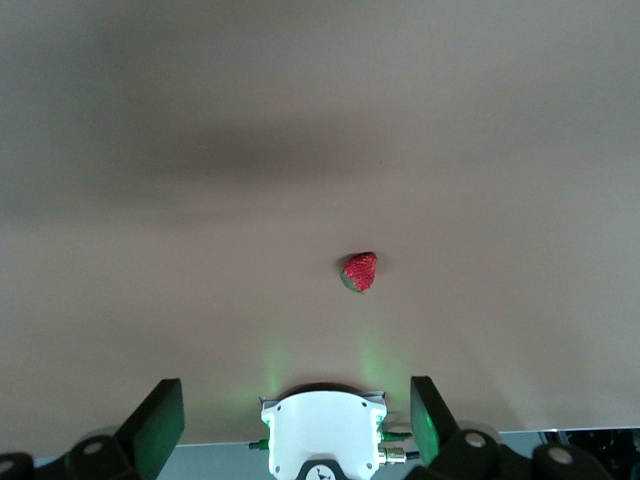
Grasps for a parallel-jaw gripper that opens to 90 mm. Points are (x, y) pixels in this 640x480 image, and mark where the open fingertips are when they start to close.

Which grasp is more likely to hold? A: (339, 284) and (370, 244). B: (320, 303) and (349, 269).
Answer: A

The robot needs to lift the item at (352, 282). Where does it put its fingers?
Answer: [[323, 277], [395, 254]]

